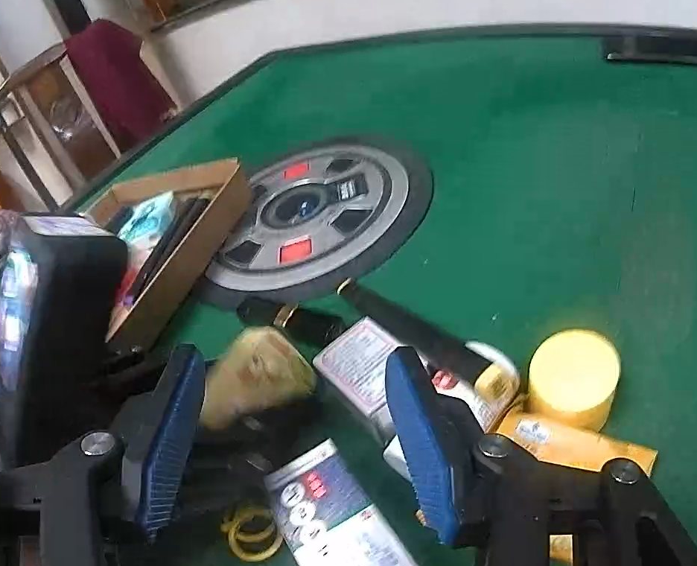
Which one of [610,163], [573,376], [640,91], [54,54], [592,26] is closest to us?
[573,376]

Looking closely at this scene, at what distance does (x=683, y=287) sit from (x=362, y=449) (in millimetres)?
195

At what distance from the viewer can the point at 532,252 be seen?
26.5 centimetres

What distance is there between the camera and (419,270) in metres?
0.286

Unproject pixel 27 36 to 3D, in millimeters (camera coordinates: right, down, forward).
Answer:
(-1385, -1060, 1407)

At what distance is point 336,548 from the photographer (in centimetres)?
14.6

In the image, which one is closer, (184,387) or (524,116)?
(184,387)

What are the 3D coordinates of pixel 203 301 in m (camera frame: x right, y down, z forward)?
(-0.107, 0.015, 0.327)

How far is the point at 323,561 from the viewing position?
0.144 m

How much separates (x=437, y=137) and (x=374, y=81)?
0.669 feet

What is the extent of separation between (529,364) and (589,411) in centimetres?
5.8

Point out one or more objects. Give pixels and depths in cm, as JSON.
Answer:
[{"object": "yellow round lid", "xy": [575, 375], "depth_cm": 16.6}]

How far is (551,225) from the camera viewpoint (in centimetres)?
27.4

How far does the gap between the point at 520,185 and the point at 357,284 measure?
146 mm

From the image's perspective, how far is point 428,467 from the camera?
0.086m

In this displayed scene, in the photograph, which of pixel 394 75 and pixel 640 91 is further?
pixel 394 75

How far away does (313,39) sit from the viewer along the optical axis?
1.454 metres

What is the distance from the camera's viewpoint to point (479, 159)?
0.352 metres
